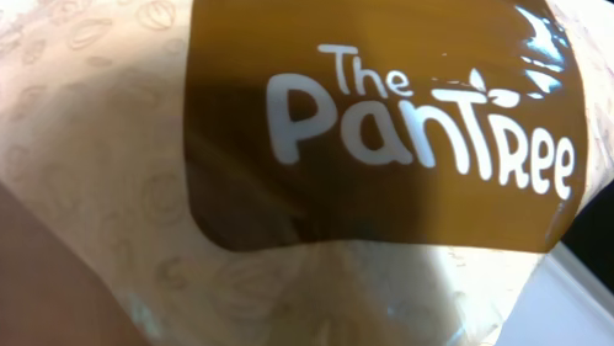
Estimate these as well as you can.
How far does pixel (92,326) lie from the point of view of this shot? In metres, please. 0.464 m.
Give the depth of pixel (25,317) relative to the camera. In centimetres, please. 42.6 cm.
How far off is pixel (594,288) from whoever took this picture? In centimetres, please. 60.7 cm.
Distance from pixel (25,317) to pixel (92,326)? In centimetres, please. 6.9 cm.
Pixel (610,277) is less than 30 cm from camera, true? No.
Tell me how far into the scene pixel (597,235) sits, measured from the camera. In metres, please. 0.611 m.
